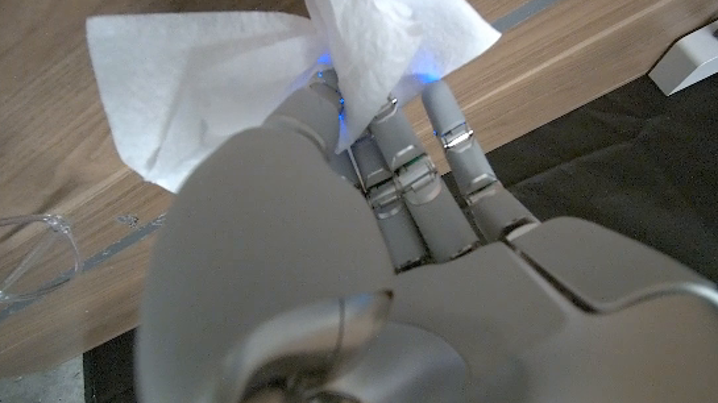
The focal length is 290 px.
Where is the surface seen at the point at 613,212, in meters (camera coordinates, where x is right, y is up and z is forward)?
(0.358, -0.014, 0.393)

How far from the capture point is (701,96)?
388 millimetres

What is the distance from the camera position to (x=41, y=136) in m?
0.204

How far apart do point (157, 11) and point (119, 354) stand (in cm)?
81.5

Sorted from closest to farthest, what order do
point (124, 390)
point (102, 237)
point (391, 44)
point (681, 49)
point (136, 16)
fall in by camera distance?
1. point (391, 44)
2. point (136, 16)
3. point (102, 237)
4. point (681, 49)
5. point (124, 390)

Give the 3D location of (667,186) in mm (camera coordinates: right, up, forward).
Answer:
(421, 19, 377)

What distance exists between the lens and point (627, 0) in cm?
27.3

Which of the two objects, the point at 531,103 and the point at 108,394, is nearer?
the point at 531,103

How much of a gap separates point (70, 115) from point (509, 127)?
18.59 inches

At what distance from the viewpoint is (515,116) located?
0.403m

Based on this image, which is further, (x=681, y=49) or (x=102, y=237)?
(x=681, y=49)

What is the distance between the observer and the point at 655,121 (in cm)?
40.2

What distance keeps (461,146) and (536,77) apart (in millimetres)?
284

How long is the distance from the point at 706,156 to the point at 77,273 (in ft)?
2.686

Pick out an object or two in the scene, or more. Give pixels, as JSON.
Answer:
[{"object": "tissue", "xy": [343, 46]}]

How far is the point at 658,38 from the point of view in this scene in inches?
13.84

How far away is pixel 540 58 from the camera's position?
306 mm

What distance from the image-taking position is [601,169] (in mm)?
412
